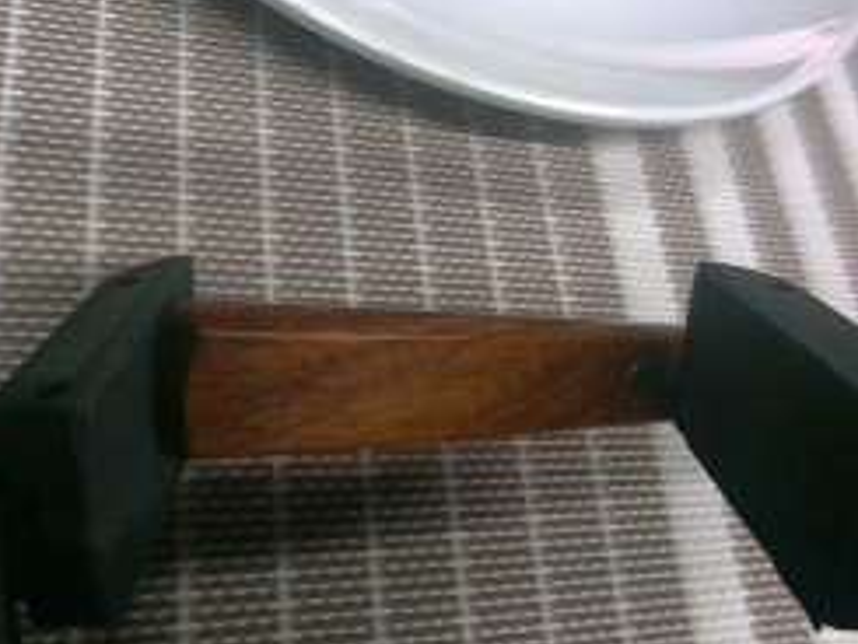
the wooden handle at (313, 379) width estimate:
1.4 centimeters
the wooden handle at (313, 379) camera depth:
8.1 centimeters
